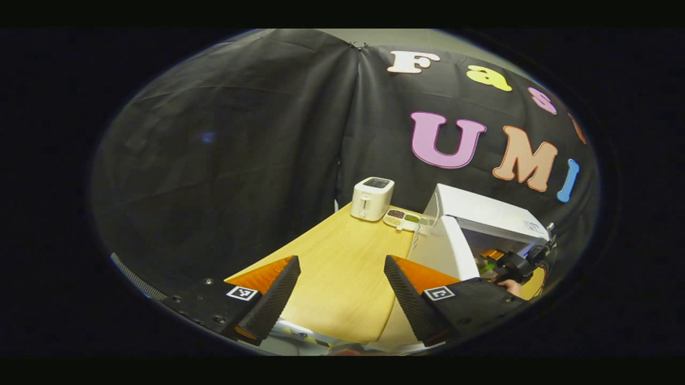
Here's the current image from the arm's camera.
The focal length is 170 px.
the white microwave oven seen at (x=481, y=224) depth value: 24.3 cm
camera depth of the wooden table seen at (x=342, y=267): 39.0 cm
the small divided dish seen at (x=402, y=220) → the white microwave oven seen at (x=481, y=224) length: 40.4 cm
